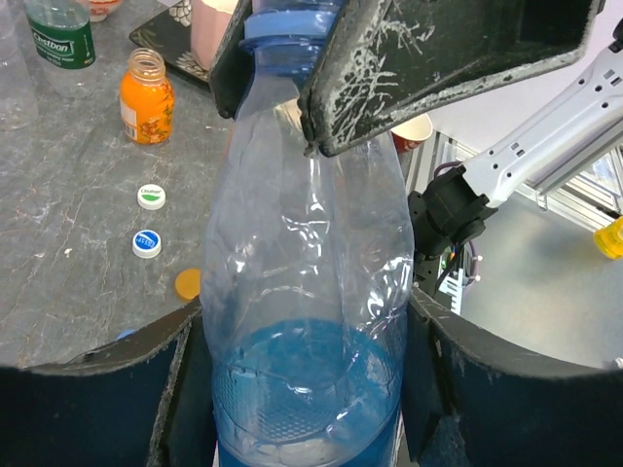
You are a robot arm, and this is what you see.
Judging by eye, the open orange bottle at pixel x=147, y=97 is forty-six centimetres from the camera.
As for the green-labelled bottle at pixel x=61, y=33 and the blue-tinted bottle at pixel x=311, y=224, the farther away is the green-labelled bottle.
The z-distance from the camera to pixel x=405, y=317 is ten centimetres.
Depth comparison of pixel x=329, y=243 and pixel x=46, y=149: the farther is pixel x=46, y=149.
Of the two, pixel x=252, y=186 and pixel x=143, y=155, the one nearest the camera is pixel x=252, y=186.
The direct distance between the green-labelled bottle at pixel x=61, y=33 and the open orange bottle at pixel x=147, y=97 works out to eleven centimetres.
Along the camera's viewing axis, pixel x=273, y=384 is nine centimetres out.
